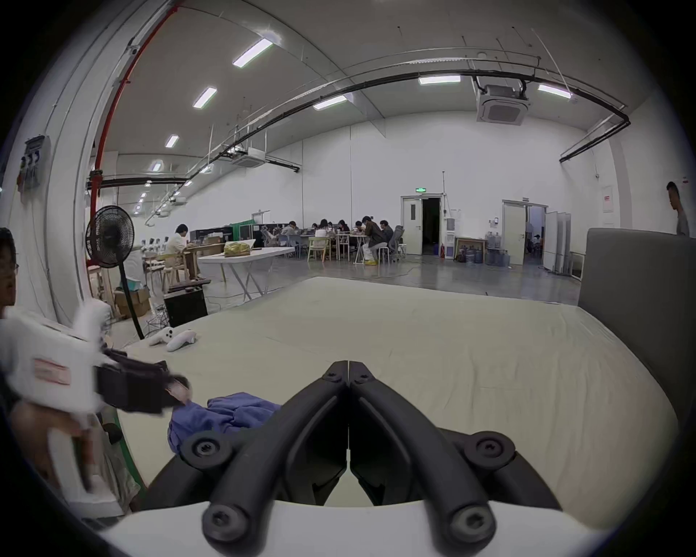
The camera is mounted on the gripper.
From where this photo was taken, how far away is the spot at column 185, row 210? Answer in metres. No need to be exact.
8.5 meters

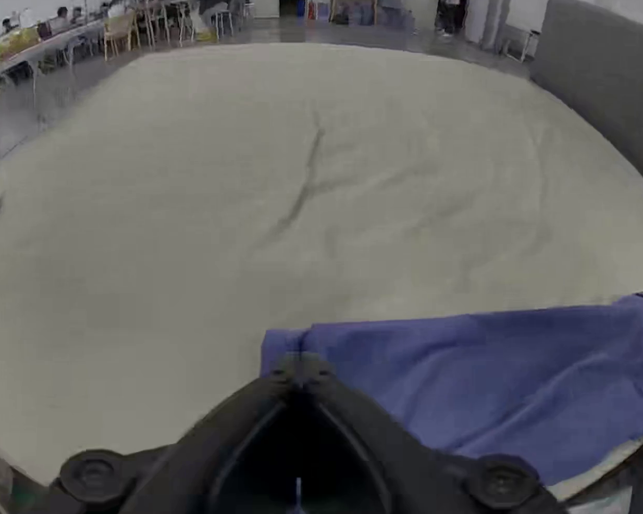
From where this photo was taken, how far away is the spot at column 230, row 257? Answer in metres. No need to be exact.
0.3 meters

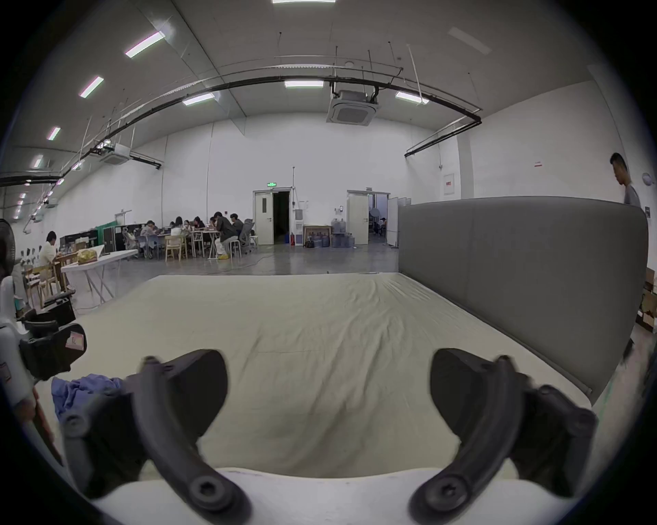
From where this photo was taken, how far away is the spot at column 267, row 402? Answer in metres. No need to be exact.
0.3 meters

